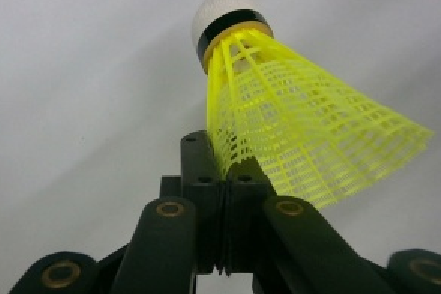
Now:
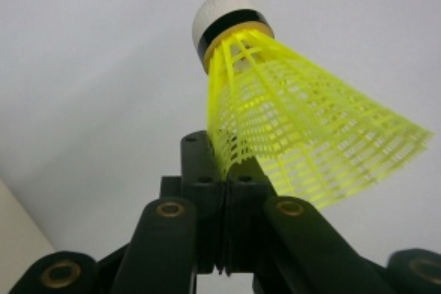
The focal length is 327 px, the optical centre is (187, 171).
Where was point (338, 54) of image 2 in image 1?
[355, 60]
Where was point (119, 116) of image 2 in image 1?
[54, 145]
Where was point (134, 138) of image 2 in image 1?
[75, 177]
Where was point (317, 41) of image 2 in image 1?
[326, 42]
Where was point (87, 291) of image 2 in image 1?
on the gripper
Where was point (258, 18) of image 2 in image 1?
on the gripper
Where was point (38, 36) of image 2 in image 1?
out of view
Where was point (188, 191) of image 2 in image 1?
on the gripper
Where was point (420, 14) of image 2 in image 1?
out of view
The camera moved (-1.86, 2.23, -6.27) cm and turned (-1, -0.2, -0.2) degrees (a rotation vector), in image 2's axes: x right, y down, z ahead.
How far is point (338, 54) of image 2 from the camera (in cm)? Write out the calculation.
Same point in image 1: (355, 60)
Lens distortion: small
With the camera's turn undone = (355, 60) rotated by (1, 0.2, 0.2) degrees = (358, 54)
Shift in x = 358 − 338 = 20 px
Pixels from centre = 358 − 187 = 171 px
Depth = (focal length × move right − pixels from centre × move ahead) ÷ shift = (327 × (-1.86) − 171 × (-6.27)) ÷ 20 = (-608.22 − (-1072.17)) ÷ 20 = 463.95 ÷ 20 = 23.2 cm
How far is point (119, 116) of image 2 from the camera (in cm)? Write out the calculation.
Same point in image 1: (54, 145)
Lens distortion: small
With the camera's turn undone = (54, 145) rotated by (1, 0.2, 0.2) degrees = (55, 139)
Shift in x = 55 − 119 = -64 px
Pixels from centre = 55 − 187 = -132 px
Depth = (focal length × move right − pixels from centre × move ahead) ÷ shift = (327 × (-1.86) − (-132) × (-6.27)) ÷ (-64) = (-608.22 − 827.64) ÷ (-64) = -1435.86 ÷ (-64) = 22.4 cm
